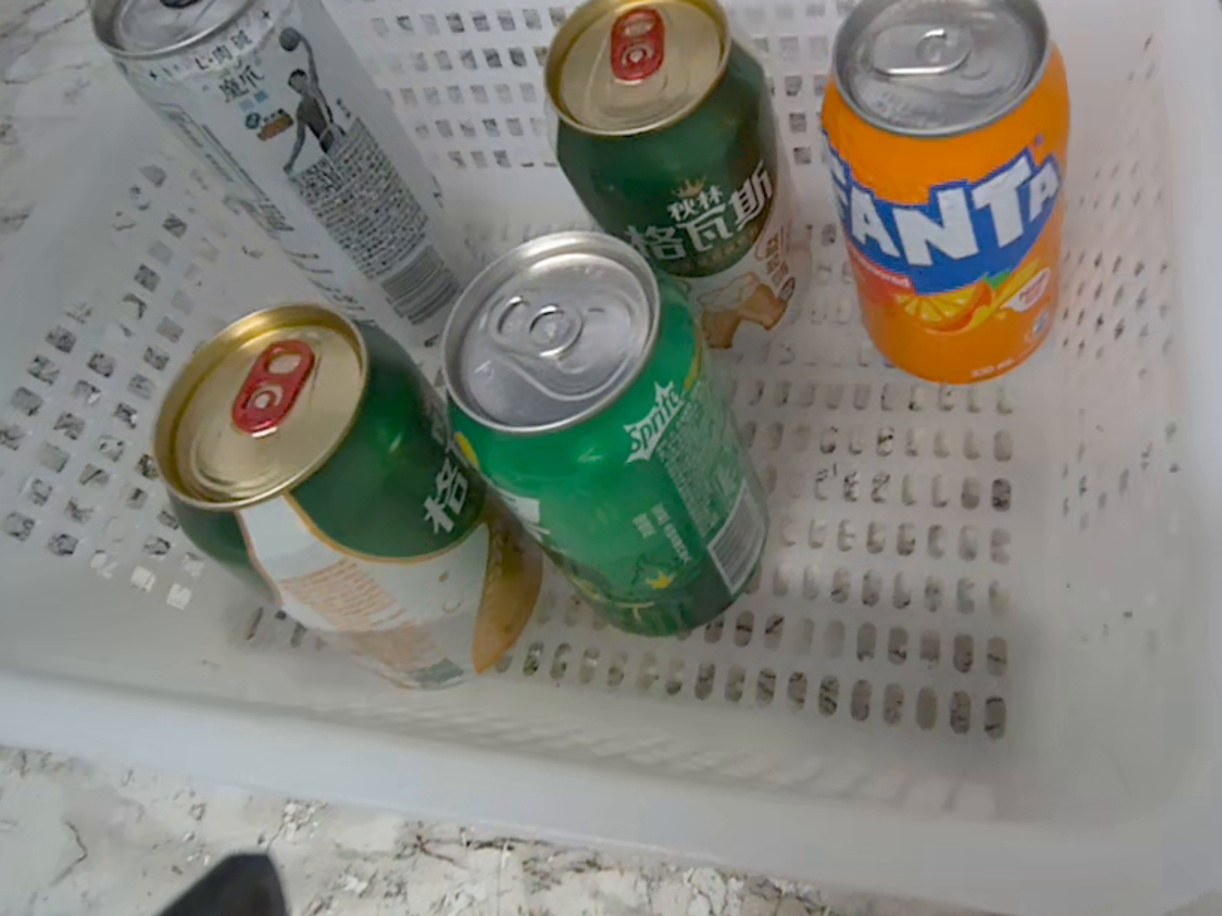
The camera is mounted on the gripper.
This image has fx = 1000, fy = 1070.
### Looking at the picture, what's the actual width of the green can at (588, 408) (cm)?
5.7 cm

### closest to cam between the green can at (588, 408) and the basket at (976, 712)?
The green can

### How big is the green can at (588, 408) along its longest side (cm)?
11.6 cm

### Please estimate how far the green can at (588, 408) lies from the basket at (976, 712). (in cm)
14.2 cm

